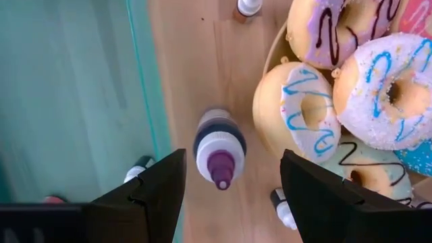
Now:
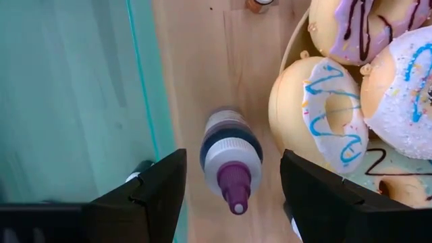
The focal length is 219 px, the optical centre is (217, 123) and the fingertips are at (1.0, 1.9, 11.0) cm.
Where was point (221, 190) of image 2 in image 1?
[210, 173]
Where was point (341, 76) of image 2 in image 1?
[315, 79]
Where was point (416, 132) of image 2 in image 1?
[377, 126]
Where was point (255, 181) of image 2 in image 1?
[238, 167]
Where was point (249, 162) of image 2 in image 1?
[234, 150]
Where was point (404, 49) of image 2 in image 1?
[366, 56]
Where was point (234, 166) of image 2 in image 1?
[221, 154]
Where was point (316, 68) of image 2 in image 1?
[292, 72]
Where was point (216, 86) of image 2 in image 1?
[207, 88]
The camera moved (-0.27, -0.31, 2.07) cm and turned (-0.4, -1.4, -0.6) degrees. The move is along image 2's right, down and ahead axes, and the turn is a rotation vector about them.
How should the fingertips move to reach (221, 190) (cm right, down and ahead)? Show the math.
Same point in image 1: (210, 173)
Lens distortion: small
With the camera's turn undone = (210, 173) rotated by (0.4, 1.4, 0.6) degrees = (215, 171)
Shift in y = 171 - 190 = -19 px
Pixels from centre = 171 - 123 = 48 px
Depth = (focal length * move down - pixels from centre * move ahead) / shift = (219 * (-0.31) - 48 * 2.07) / (-19) = (-67.89 - 99.36) / (-19) = -167.25 / (-19) = 8.8 cm
Right of the camera = (x - centre x) * depth / focal length = (221 - 217) * 8.8 / 219 = 0.2 cm
Down from the camera = (y - centre y) * depth / focal length = (190 - 123) * 8.8 / 219 = 2.7 cm
From the fingertips = (right, down, depth) - fingertips = (0.2, 2.7, 8.8) - (1.0, 1.9, 11.0) = (-0.8, 0.8, -2.2) cm
Between the fingers? yes
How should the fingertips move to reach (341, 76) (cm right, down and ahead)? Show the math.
Same point in image 1: (315, 79)
Lens distortion: small
With the camera's turn undone = (315, 79) rotated by (0.4, 1.4, 0.6) degrees = (322, 78)
Shift in x = 322 - 341 = -19 px
Pixels from centre = 322 - 217 = 105 px
Depth = (focal length * move right - pixels from centre * move ahead) / shift = (219 * (-0.27) - 105 * 2.07) / (-19) = (-59.13 - 217.35) / (-19) = -276.48 / (-19) = 14.6 cm
Right of the camera = (x - centre x) * depth / focal length = (341 - 217) * 14.6 / 219 = 8.3 cm
Down from the camera = (y - centre y) * depth / focal length = (76 - 123) * 14.6 / 219 = -3.1 cm
From the fingertips = (right, down, depth) - fingertips = (8.3, -3.1, 14.6) - (1.0, 1.9, 11.0) = (7.3, -5.0, 3.6) cm
Between the fingers? no
